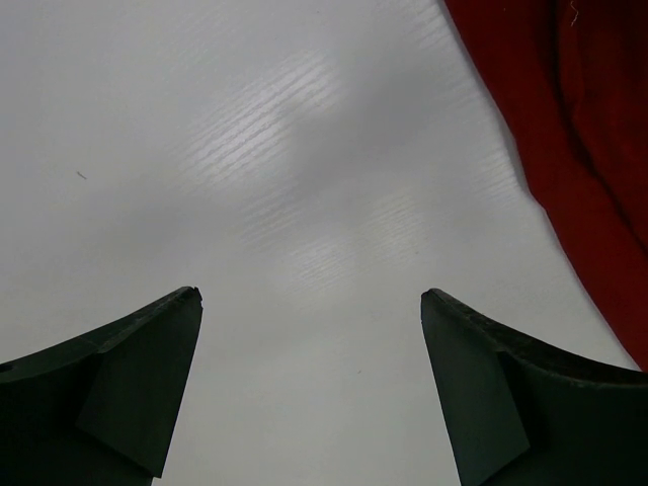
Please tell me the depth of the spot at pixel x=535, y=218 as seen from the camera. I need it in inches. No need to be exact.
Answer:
about 9 inches
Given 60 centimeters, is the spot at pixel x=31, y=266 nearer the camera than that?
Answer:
yes
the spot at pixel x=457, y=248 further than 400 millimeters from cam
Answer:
no
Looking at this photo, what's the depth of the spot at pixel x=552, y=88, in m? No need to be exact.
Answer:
about 0.20 meters
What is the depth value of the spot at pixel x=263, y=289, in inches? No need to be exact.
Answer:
about 11 inches
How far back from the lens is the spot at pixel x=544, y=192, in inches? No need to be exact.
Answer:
about 9 inches
